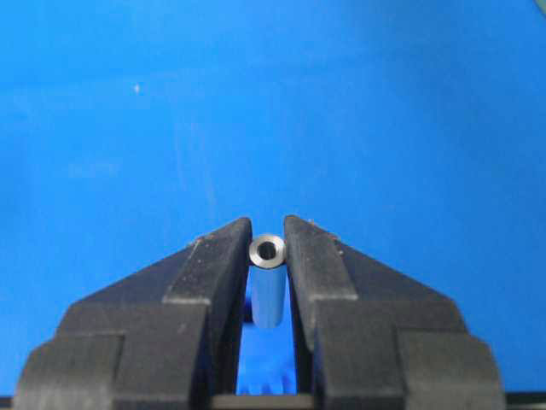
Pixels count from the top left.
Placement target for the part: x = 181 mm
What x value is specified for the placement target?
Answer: 181 mm
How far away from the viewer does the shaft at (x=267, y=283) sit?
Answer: About 15.8cm.
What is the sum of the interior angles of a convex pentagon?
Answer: The interior angles of a convex pentagon sum to 540 degrees.
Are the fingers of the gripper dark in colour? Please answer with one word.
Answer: Yes
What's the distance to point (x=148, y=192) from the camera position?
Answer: 30.1cm.
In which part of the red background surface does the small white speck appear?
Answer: The background surface is blue rather than red, and the small white speck appears in its upper left part.
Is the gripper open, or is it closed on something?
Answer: The gripper is closed on an object held between its fingertips.
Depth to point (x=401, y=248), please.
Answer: I'd estimate 29.0cm.
